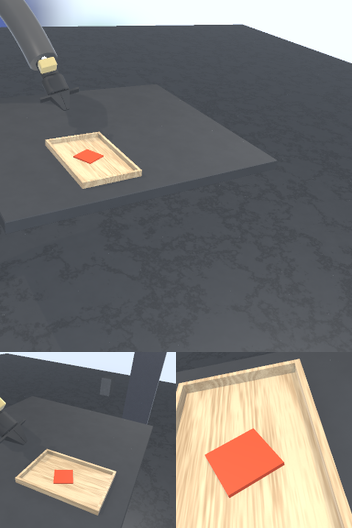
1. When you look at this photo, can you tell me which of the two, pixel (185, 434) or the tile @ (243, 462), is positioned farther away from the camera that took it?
Pixel (185, 434)
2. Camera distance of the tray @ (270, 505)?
20.6 cm
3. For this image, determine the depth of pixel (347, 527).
17.2 cm
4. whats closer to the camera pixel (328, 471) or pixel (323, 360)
Pixel (328, 471)
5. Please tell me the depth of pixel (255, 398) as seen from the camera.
30.0 cm
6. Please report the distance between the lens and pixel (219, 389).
32.7 cm
